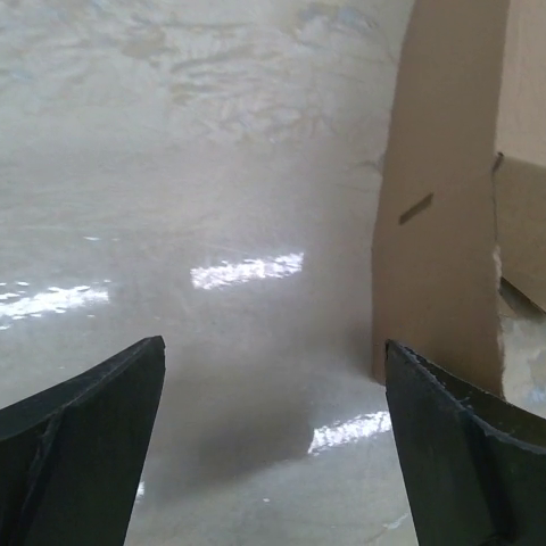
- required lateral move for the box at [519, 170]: Right.
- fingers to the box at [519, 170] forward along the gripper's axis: 2 cm.
